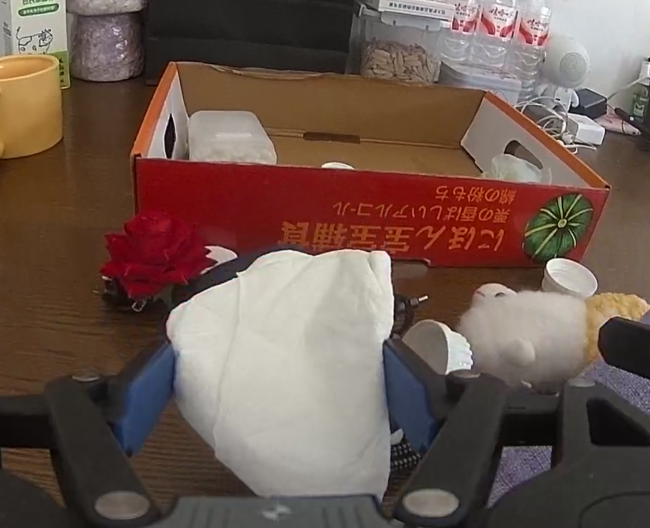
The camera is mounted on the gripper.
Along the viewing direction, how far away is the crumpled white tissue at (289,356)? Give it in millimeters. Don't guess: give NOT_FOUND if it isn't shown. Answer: 140
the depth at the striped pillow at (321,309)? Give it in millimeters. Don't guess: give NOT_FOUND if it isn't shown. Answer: NOT_FOUND
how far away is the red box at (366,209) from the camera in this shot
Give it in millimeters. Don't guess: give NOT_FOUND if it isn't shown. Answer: 315
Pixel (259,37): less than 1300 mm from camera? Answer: yes
